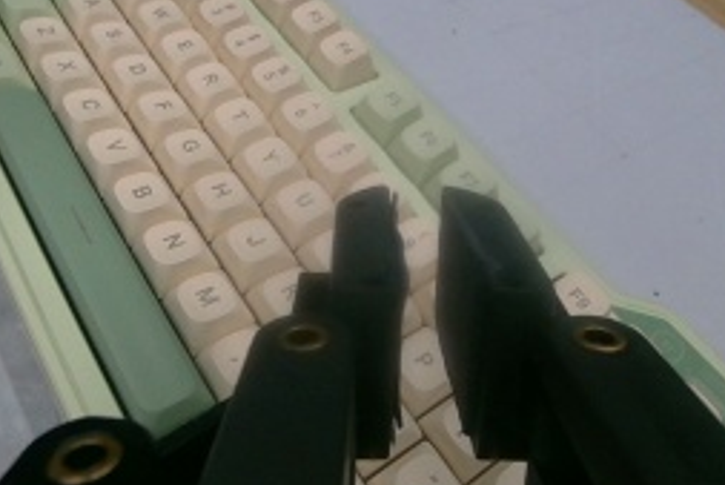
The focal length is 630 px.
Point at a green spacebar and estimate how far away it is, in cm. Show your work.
Location: (133, 337)
Endpoints: (58, 272), (118, 239)
Size in the image = sqrt((118 - 58)^2 + (272 - 239)^2) = 68 px
Real size ≈ 1.6 cm
Distance from the camera = focal length * real size / size in the image = 630 * 1.6 / 68 = 14.8 cm
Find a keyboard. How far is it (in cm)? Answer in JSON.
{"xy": [167, 99], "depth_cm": 19.4}
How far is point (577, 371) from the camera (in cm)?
6.7
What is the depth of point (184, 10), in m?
0.23
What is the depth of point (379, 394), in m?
0.08
